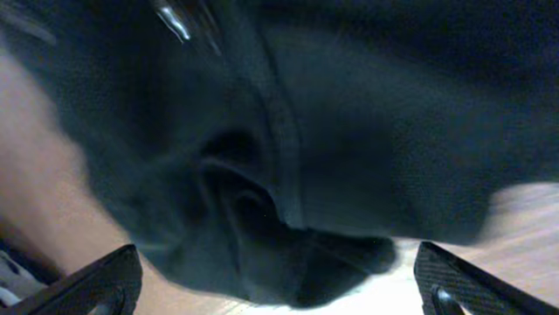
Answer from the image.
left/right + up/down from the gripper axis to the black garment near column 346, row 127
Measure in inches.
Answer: It's 1.1 in right and 1.2 in up in the gripper's frame.
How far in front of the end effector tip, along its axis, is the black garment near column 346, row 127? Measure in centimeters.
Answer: Close to 4.2 cm.
